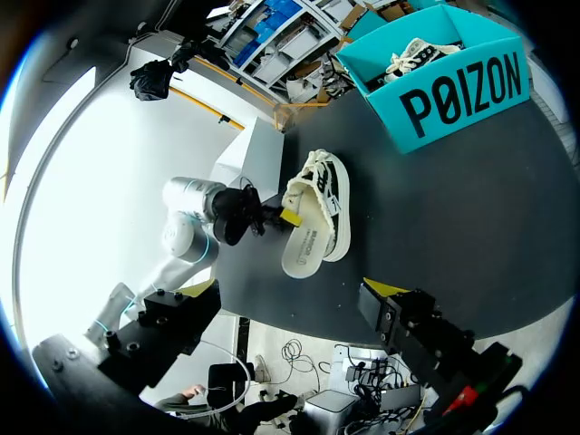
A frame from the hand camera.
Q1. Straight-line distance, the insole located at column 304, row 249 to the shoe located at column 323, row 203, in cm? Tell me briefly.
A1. 8.5 cm

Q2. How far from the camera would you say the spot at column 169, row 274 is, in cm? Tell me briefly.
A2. 38.3 cm, roughly.

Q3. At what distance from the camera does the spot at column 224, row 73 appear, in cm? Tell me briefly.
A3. Maybe 161.5 cm.

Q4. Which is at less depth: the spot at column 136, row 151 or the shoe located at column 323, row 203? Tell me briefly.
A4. The shoe located at column 323, row 203, I think.

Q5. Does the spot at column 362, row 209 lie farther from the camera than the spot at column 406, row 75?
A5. Yes.

